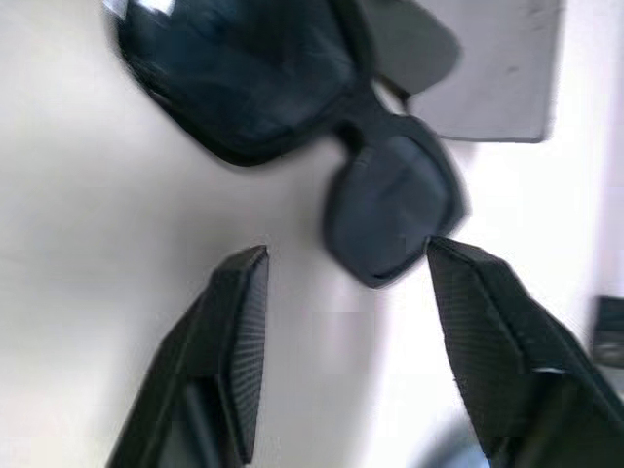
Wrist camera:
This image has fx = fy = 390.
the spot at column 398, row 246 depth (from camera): 0.14 metres
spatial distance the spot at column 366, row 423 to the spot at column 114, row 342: 0.10 metres
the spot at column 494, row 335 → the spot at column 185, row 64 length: 0.09 metres
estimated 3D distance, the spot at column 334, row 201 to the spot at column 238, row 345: 0.07 metres
